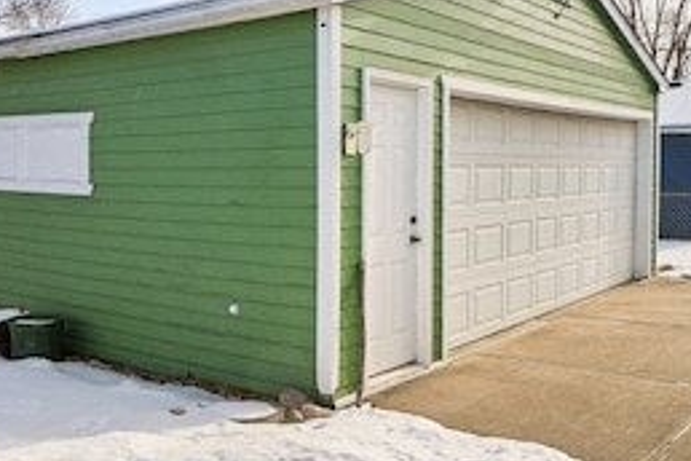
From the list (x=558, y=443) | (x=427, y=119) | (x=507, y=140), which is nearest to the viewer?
(x=558, y=443)

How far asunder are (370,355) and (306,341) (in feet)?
1.81

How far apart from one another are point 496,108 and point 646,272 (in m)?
4.42

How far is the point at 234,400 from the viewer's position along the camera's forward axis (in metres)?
5.32

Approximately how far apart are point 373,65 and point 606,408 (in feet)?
8.42

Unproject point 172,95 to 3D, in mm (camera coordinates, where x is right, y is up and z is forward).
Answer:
(-1232, 971, 5757)

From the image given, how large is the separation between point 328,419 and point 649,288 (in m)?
6.08

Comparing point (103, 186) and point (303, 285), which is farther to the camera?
point (103, 186)

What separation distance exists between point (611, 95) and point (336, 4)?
5.31m

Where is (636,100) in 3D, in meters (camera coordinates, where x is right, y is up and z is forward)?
(3.49, 1.58, 9.84)

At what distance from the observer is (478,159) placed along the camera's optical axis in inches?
264

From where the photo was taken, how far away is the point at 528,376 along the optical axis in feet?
19.1

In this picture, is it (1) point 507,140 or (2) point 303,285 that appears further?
(1) point 507,140

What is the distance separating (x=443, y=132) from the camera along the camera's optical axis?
5915mm

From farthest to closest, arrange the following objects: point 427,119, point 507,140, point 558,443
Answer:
point 507,140, point 427,119, point 558,443

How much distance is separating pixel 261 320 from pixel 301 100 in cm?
146

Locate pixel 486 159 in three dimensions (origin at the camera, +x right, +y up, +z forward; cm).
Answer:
(117, 60, 683)

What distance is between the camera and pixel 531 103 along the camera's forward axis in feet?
24.0

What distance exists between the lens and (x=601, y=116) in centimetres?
896

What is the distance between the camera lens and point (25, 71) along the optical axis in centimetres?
701

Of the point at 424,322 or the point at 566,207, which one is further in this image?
the point at 566,207

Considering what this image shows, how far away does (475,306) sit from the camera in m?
6.79

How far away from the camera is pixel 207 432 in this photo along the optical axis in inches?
180
